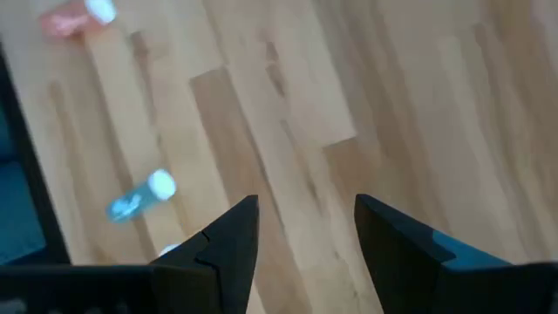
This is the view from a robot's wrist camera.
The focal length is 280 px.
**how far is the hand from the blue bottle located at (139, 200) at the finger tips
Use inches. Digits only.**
8.8

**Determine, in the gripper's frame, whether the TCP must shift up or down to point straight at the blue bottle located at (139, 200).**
down

